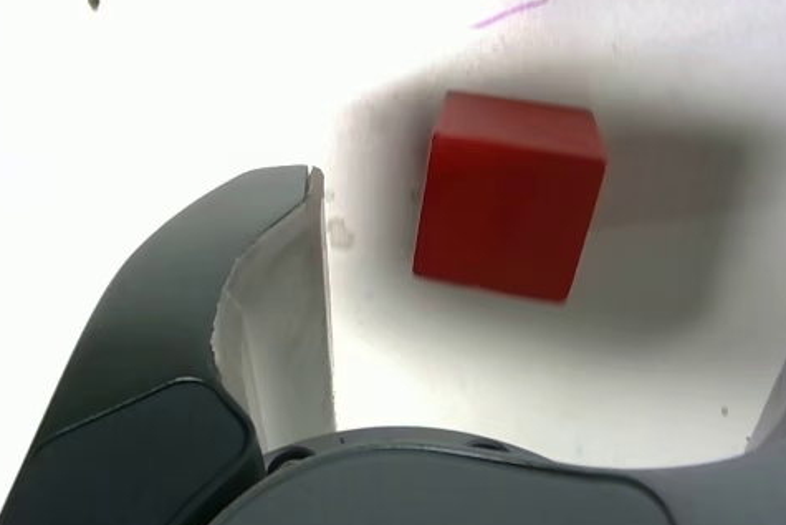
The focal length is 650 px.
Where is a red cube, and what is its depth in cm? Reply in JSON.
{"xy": [513, 164], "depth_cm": 15.3}
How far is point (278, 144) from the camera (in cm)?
20.9
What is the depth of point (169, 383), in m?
0.07
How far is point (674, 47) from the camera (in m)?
0.17
